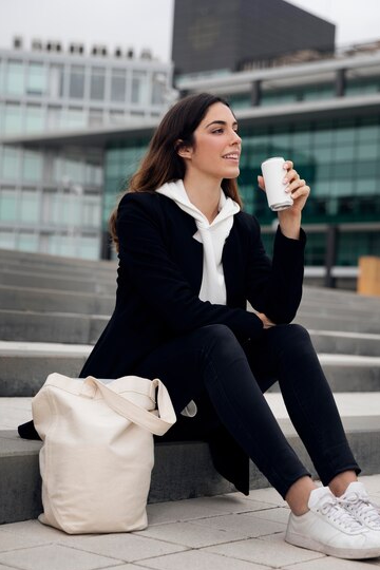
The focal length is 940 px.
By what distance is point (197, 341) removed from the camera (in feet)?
11.4

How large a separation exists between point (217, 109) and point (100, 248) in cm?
5943

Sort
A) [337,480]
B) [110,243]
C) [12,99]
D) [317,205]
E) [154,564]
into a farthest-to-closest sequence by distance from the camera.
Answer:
[12,99]
[317,205]
[110,243]
[337,480]
[154,564]

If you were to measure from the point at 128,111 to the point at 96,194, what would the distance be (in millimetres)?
8266

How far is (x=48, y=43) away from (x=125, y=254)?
76.6 meters

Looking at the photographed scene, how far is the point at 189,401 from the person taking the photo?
11.9 feet

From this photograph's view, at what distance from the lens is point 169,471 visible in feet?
12.4

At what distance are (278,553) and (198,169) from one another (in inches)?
64.3

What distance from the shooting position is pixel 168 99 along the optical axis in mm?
73320

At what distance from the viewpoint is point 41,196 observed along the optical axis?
68.5m

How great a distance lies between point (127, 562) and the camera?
9.32 ft

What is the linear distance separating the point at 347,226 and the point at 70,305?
4232 centimetres

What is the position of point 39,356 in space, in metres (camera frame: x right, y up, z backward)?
(-0.86, -0.41, -5.38)

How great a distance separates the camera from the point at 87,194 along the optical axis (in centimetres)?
6881

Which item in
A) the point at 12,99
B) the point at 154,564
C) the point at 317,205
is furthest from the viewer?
the point at 12,99

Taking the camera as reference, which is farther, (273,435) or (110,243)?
(110,243)

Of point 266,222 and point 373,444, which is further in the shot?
point 266,222

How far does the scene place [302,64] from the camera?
5345 cm

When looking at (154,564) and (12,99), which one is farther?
(12,99)

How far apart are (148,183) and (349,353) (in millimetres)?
6075

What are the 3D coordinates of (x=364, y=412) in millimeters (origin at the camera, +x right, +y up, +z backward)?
(1136, -827, -6089)

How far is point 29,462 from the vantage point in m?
3.31

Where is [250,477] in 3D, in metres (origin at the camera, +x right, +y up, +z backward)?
(0.27, -0.86, -4.20)
